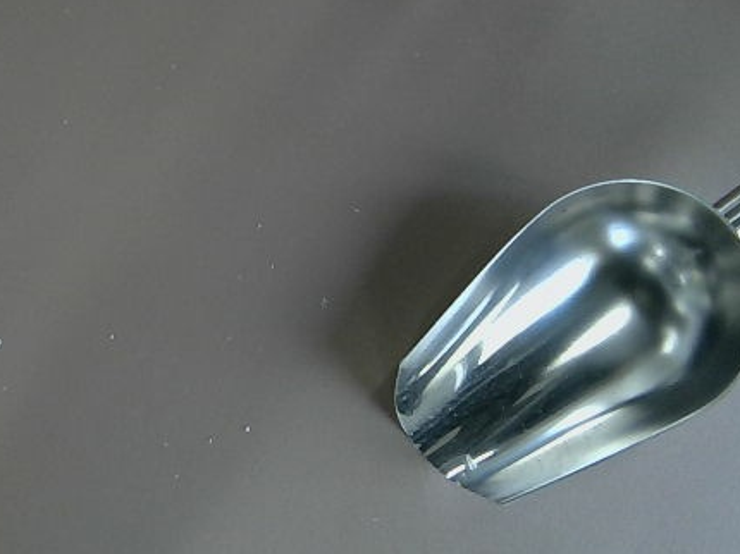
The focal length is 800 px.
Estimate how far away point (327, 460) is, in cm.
33.6
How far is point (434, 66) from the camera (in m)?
0.362
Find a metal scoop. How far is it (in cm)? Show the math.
Position in the image: (616, 313)
Endpoints: (575, 193), (687, 417)
Span in the image = √((687 - 575)² + (417 - 193)²) = 250 px
True span ≈ 9.7 cm
Distance = focal length · true span / span in the image = 800 · 9.7 / 250 = 31.0 cm
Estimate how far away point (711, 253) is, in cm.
31.0
